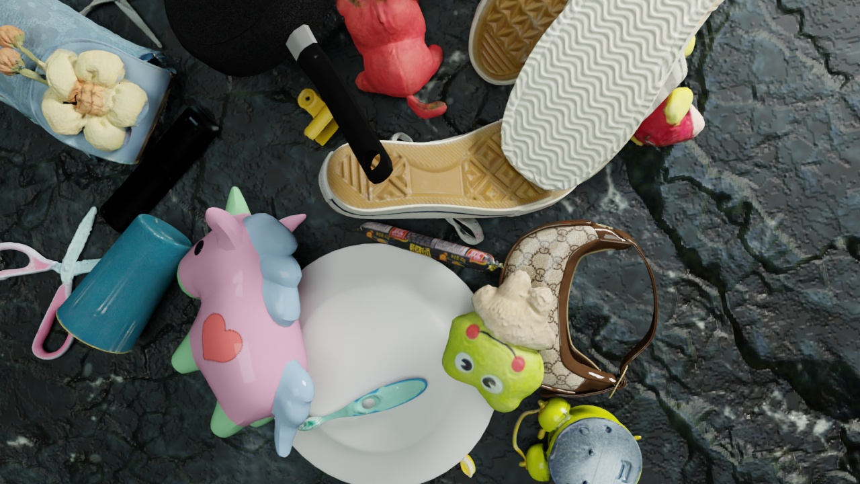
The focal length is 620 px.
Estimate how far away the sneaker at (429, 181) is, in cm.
55.8
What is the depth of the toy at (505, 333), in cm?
52.5
